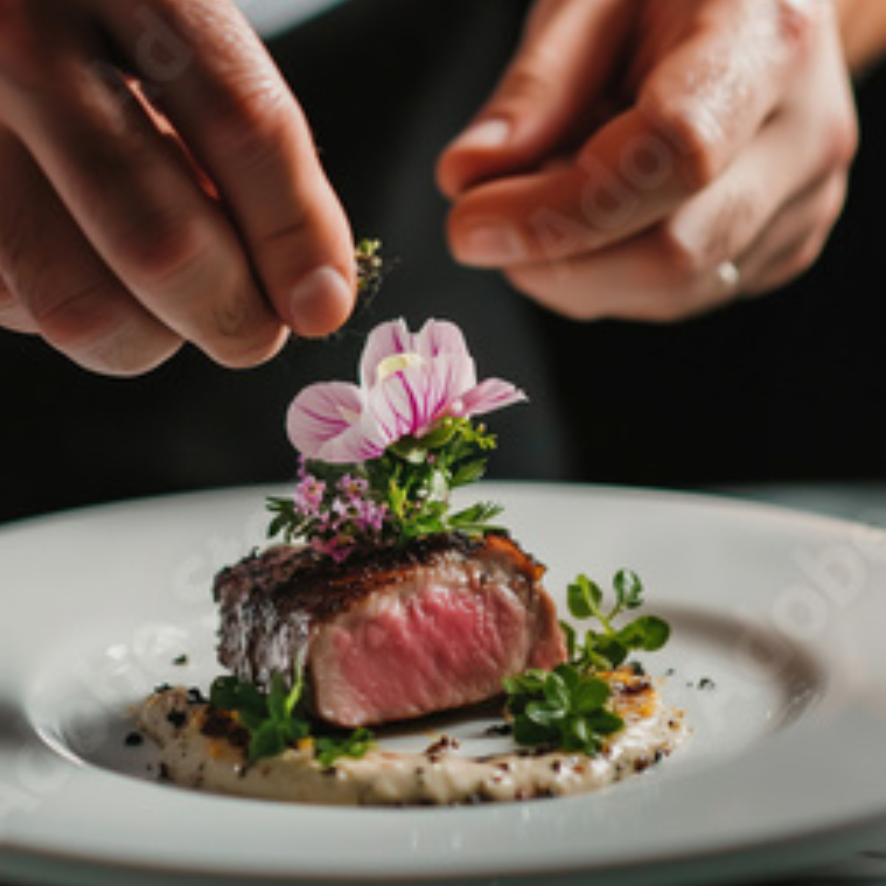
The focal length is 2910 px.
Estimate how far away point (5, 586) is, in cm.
66.7
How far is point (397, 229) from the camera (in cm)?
82.6
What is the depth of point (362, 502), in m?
0.62
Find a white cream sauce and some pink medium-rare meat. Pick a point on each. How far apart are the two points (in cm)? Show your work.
White cream sauce: at (397, 768), depth: about 55.3 cm
Pink medium-rare meat: at (390, 625), depth: about 60.2 cm
Difference in the image plane: about 2.3 cm
Depth difference = 60.2 - 55.3 = 4.9 cm
Total distance = sqrt(difference in the image plane^2 + depth difference^2) = sqrt(2.3^2 + 4.9^2) = 5.4 cm
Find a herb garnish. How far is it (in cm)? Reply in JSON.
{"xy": [390, 492], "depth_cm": 61.3}
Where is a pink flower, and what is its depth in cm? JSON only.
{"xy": [393, 393], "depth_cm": 60.4}
